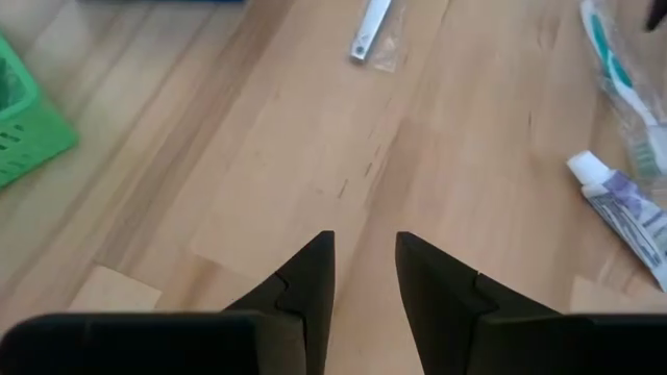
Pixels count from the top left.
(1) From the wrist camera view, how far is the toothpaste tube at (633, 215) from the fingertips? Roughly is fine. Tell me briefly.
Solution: Measured from the fingertips, the toothpaste tube at (633, 215) is 8 inches away.
